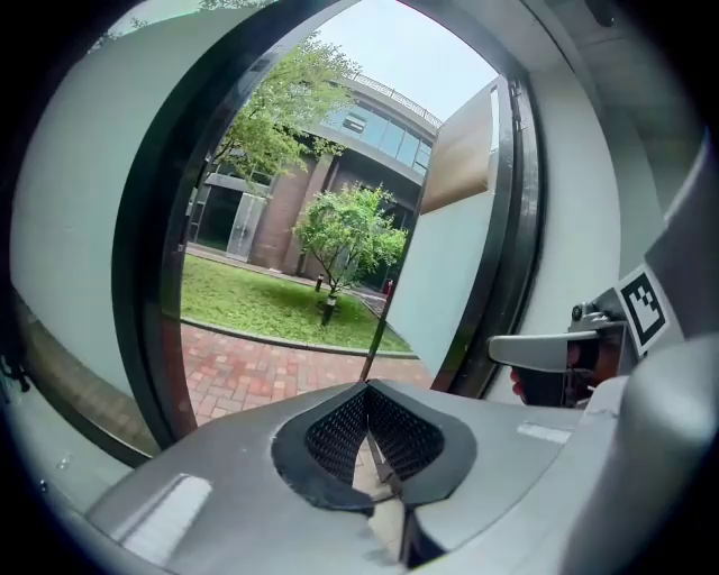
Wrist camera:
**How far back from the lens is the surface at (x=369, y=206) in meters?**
Roughly 3.20 meters from the viewpoint.

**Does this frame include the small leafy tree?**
yes

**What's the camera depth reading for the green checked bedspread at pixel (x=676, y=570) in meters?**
I can't see the green checked bedspread here.

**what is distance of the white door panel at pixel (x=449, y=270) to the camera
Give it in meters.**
About 0.72 meters from the camera.

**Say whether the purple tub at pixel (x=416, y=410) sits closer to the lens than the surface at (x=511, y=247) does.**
I'd need a view that shows the purple tub, and this one doesn't.

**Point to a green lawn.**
(x=260, y=308)

